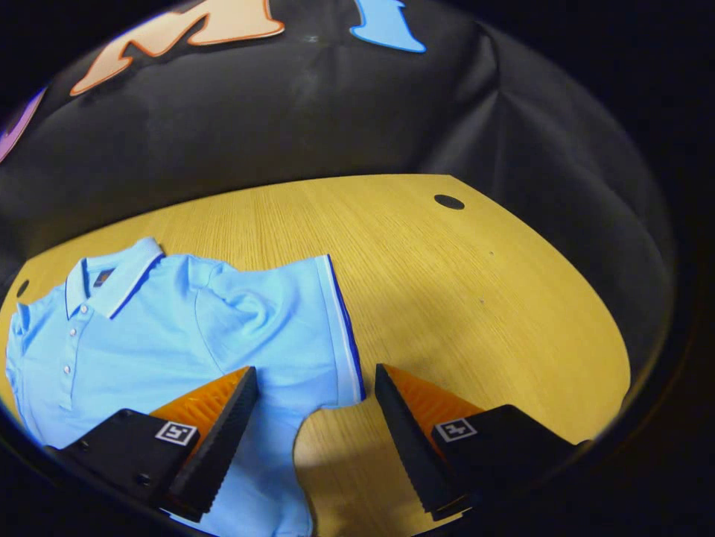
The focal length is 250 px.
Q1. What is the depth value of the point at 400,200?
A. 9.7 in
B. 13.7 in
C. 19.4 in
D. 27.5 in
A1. B

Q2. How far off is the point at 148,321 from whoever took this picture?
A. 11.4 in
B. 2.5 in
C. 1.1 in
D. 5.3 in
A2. D

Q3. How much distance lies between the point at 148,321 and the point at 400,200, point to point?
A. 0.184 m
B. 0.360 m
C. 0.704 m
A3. B

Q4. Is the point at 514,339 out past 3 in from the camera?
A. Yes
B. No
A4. A

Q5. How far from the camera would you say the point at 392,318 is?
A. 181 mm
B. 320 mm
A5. A

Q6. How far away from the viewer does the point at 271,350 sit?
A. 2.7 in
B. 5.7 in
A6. B

